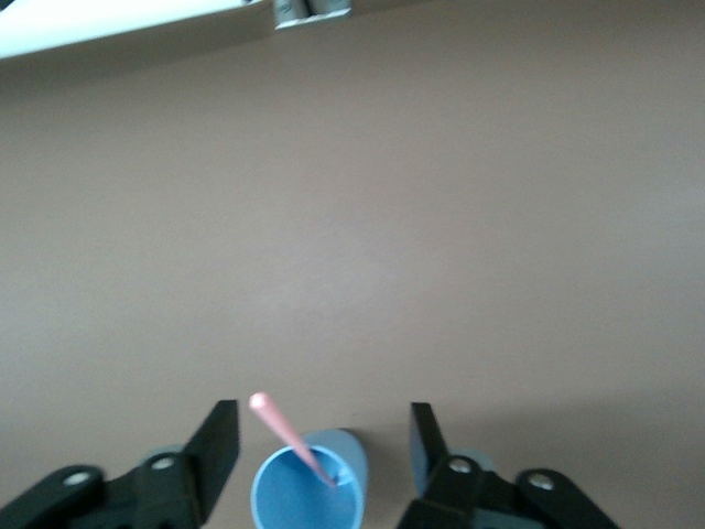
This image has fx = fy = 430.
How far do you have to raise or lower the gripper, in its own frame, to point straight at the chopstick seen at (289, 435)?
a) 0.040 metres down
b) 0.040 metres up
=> a
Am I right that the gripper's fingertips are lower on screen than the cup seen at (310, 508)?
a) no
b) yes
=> a
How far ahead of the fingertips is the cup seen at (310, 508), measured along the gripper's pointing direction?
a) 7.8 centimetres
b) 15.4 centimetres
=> b
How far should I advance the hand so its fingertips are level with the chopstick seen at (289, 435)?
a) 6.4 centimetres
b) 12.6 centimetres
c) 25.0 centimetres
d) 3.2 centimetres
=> a
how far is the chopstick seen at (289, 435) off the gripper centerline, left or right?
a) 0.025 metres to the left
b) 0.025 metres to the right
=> a
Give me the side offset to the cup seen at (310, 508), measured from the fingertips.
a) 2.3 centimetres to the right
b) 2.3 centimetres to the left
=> b
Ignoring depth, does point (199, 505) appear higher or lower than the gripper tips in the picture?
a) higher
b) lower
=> b
